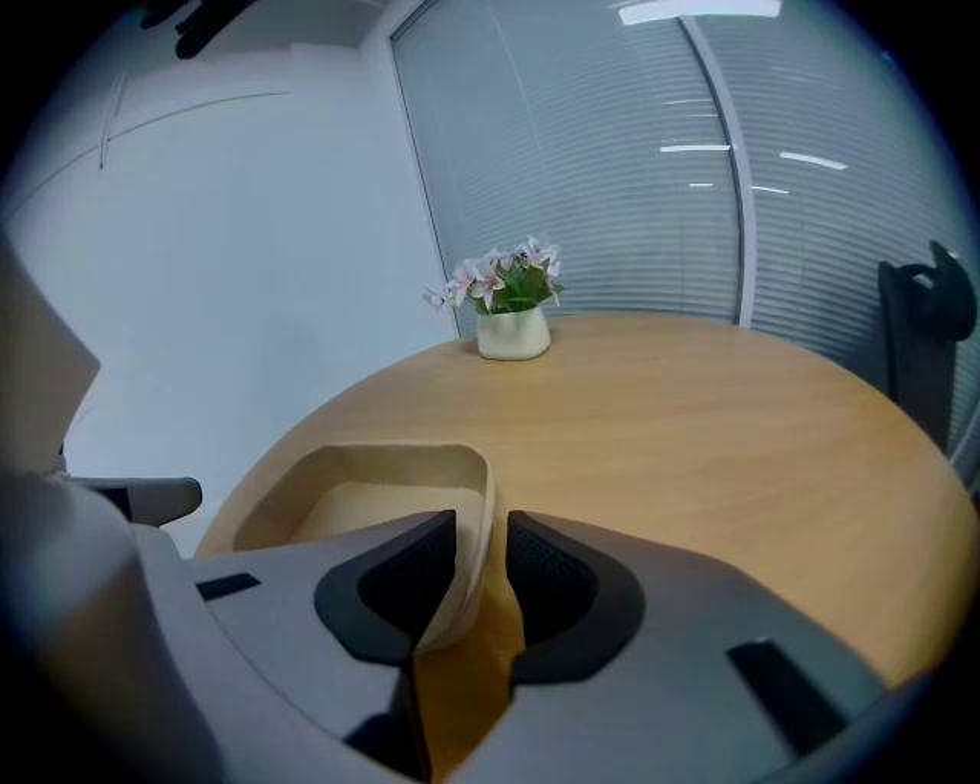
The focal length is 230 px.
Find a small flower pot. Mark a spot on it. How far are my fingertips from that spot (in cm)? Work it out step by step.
Where the fingertips would meet: at (475, 500), depth ≈ 10.7 cm
Small flower pot: at (512, 329), depth ≈ 34.8 cm
Ahead = object depth − fingertip depth = 34.8 − 10.7 = 24.1 cm
Right of the fingertips ≈ 4.2 cm
Down from the fingertips ≈ -14.9 cm
Total distance = √(ahead² + right² + down²) = √(24.1² + 4.2² + (-14.9)²) = 28.6 cm
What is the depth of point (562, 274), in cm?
67.7
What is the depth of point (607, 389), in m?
0.237
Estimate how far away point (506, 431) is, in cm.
19.8
